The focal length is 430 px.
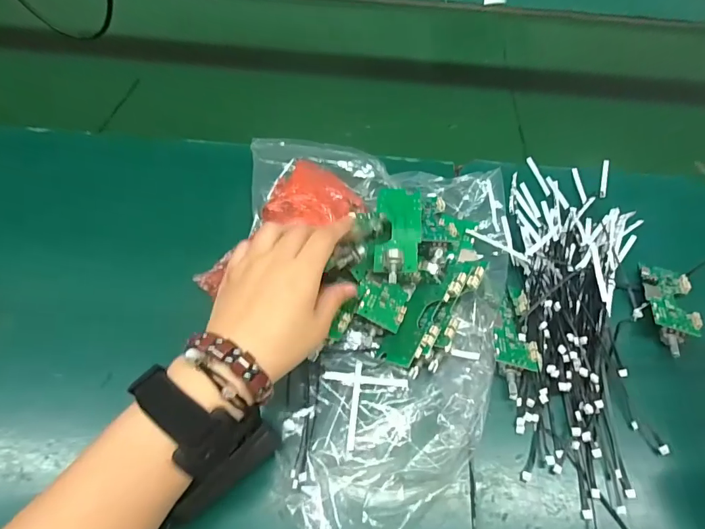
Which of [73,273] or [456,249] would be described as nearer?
[456,249]

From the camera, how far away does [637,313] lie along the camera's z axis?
13.95 inches

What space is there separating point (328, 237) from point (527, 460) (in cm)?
21.6

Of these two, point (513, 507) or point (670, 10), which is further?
point (670, 10)

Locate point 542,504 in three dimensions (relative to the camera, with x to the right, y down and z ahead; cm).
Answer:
(13.2, 16.6, 28.3)

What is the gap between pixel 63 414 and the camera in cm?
34.3

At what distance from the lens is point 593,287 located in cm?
35.6

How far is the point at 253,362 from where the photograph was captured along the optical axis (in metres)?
0.256

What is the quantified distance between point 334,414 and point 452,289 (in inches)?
5.19

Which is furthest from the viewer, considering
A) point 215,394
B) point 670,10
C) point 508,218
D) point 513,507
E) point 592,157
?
point 592,157

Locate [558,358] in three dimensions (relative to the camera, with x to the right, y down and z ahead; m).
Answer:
(0.164, 0.075, 0.325)

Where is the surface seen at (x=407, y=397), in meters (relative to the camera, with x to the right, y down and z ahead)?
(0.044, 0.103, 0.327)

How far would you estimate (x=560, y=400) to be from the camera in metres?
0.320

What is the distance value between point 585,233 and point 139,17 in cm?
76.0

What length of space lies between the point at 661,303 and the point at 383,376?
0.813ft

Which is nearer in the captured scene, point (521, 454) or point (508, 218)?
point (521, 454)

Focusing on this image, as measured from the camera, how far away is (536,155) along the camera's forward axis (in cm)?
110.8

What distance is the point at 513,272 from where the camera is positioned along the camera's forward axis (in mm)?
382

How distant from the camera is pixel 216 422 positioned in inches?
9.65

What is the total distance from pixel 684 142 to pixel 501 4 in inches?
20.76

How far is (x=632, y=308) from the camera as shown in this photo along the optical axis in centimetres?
36.0

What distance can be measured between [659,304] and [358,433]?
277mm

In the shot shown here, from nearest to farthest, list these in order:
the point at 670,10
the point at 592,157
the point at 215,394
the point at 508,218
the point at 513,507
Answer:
the point at 215,394
the point at 513,507
the point at 508,218
the point at 670,10
the point at 592,157
